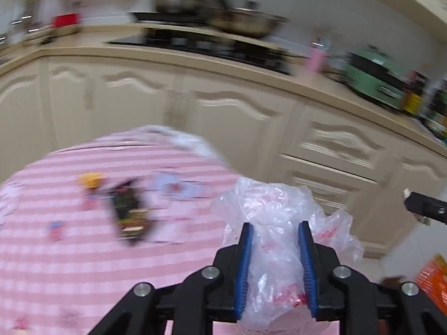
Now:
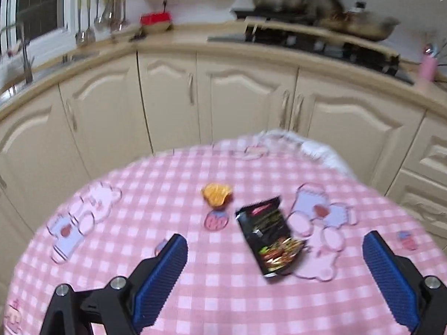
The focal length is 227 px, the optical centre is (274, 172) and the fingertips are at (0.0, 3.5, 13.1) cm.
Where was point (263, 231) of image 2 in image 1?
[127, 206]
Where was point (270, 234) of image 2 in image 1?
[130, 208]
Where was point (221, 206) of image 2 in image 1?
[96, 190]
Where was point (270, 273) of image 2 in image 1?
[130, 239]
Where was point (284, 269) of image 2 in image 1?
[141, 235]
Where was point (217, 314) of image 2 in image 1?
[90, 276]
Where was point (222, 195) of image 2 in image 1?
[96, 181]
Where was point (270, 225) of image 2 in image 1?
[130, 200]
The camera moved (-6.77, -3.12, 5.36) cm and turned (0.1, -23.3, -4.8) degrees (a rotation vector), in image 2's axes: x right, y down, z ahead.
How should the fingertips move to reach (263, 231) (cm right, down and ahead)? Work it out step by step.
Match in image 1: (127, 206)
Lens distortion: large, but it has little effect on this depth
Corrected for the turn = (127, 206) rotated by (-0.1, 23.3, 4.8) degrees = (234, 194)
Parallax in y = 194 - 231 = -37 px
Pixels from centre = 194 - 172 = 22 px
Depth = (focal length * move down - pixels from centre * move ahead) / parallax = (227 * (-3.12) - 22 * 5.36) / (-37) = (-708.24 - 117.92) / (-37) = -826.16 / (-37) = 22.3 cm
Right of the camera = (x - centre x) * depth / focal length = (263 - 274) * 22.3 / 227 = -1.1 cm
Down from the camera = (y - centre y) * depth / focal length = (231 - 172) * 22.3 / 227 = 5.8 cm
From the fingertips = (right, down, depth) - fingertips = (-1.1, 5.8, 22.3) - (0.0, 3.5, 13.1) = (-1.1, 2.3, 9.2) cm
Between the fingers? no
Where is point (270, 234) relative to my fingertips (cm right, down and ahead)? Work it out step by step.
Match in image 1: (130, 208)
Lens distortion: large, but it has little effect on this depth
Corrected for the turn = (130, 208) rotated by (-0.1, 23.3, 4.8) degrees = (236, 196)
Parallax in y = 196 - 234 = -38 px
Pixels from centre = 196 - 172 = 24 px
Depth = (focal length * move down - pixels from centre * move ahead) / parallax = (227 * (-3.12) - 24 * 5.36) / (-38) = (-708.24 - 128.64) / (-38) = -836.88 / (-38) = 22.0 cm
Right of the camera = (x - centre x) * depth / focal length = (270 - 274) * 22.0 / 227 = -0.4 cm
Down from the camera = (y - centre y) * depth / focal length = (234 - 172) * 22.0 / 227 = 6.0 cm
From the fingertips = (right, down, depth) - fingertips = (-0.4, 6.0, 22.0) - (0.0, 3.5, 13.1) = (-0.4, 2.5, 8.9) cm
Between the fingers? no
